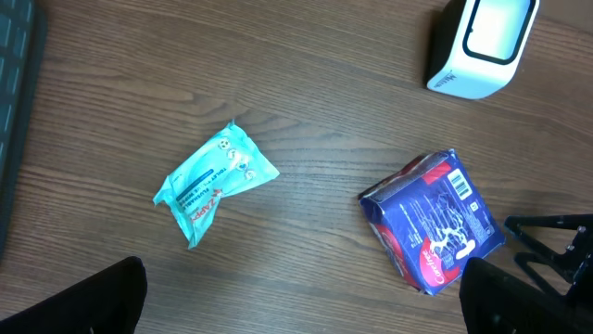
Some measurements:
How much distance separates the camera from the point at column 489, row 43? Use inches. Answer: 13.7
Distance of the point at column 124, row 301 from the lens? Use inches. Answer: 3.2
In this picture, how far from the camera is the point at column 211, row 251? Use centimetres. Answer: 34.3
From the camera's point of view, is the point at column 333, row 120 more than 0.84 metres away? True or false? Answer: False.
